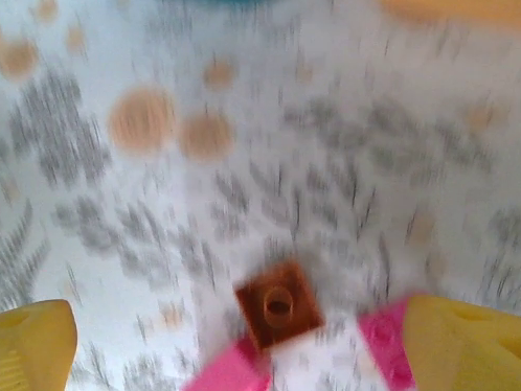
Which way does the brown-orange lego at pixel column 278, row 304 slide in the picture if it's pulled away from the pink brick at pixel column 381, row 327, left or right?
Left.
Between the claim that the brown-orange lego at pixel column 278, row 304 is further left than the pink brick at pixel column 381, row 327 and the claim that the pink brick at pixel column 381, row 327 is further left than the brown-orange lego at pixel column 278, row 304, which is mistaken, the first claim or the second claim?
The second claim.
